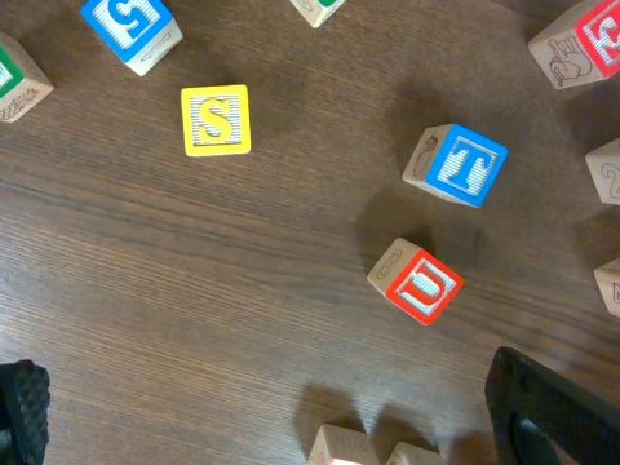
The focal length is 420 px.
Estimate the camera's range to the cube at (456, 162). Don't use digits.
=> twenty centimetres
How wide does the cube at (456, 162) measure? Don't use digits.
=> four centimetres
